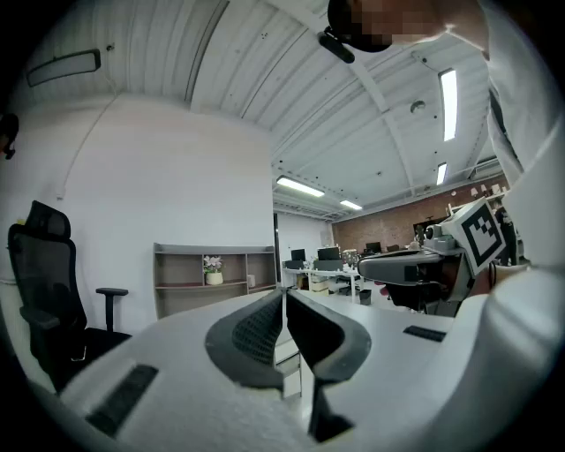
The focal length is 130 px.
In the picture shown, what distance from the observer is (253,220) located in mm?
1210

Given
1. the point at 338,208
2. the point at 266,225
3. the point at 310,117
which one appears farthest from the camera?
the point at 338,208

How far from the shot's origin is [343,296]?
3126 mm

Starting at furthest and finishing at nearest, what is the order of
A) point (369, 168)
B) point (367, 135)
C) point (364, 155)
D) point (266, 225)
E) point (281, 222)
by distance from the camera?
point (281, 222) → point (369, 168) → point (364, 155) → point (367, 135) → point (266, 225)

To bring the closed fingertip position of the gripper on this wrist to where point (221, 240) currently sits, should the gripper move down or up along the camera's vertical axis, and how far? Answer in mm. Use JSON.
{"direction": "down", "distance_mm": 66}

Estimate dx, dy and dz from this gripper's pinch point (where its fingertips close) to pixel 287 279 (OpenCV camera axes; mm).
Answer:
(73, 1651, 3930)

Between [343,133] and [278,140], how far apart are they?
3.344 ft

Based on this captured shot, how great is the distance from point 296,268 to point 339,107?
11.970ft

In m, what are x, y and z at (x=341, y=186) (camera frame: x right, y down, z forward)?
(1.555, -1.072, 3.454)

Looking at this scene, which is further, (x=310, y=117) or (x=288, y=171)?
(x=288, y=171)

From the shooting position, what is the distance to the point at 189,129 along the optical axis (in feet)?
3.146

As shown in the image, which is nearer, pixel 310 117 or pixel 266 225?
pixel 266 225

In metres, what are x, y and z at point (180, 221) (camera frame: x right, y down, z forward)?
(-0.763, -0.032, 0.835)

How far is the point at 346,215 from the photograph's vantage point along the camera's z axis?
519.8cm

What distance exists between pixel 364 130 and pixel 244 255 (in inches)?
92.53

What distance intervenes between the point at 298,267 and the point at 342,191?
256.3 cm

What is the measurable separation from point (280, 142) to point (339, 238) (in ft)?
14.298

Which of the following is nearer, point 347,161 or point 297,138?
point 297,138

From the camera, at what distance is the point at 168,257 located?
72.9 centimetres

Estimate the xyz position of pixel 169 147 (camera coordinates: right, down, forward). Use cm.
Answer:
(-98.9, -66.5, 83.4)

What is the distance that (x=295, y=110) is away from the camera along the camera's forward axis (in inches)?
54.32

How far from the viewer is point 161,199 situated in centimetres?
76.7

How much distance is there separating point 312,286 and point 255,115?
3831 mm

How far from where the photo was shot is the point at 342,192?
3774mm

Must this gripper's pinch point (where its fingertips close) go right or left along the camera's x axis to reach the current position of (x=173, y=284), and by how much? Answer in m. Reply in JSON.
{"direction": "left", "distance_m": 0.735}

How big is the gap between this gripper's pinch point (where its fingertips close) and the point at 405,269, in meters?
0.131

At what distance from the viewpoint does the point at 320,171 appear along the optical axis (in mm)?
2748
